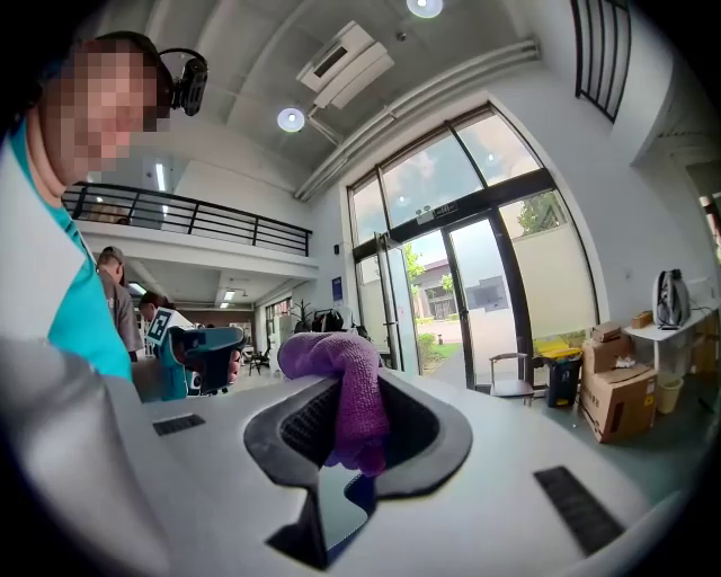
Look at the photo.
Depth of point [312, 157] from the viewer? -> About 13.4 feet from the camera.
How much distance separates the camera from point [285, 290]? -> The camera is 16.3 feet from point [285, 290].
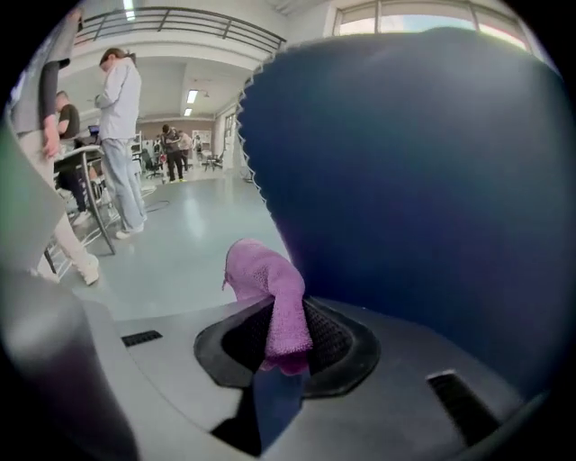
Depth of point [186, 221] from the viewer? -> About 3.6 feet from the camera.
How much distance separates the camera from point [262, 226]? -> The camera is 4.3 feet from point [262, 226].
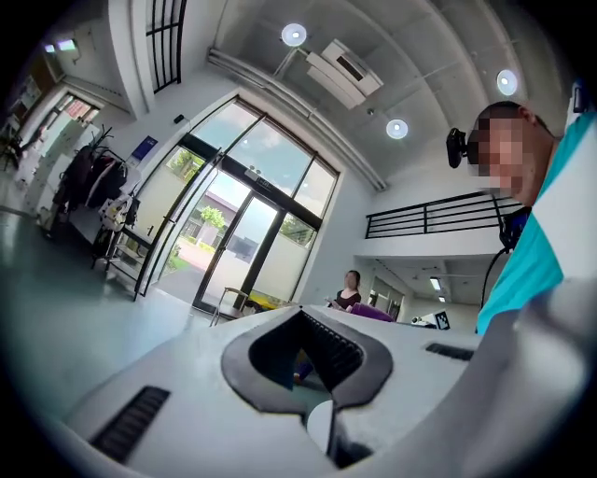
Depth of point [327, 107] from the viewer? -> About 11.1 feet from the camera.
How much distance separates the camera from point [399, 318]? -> The camera is 17.2 feet from point [399, 318].
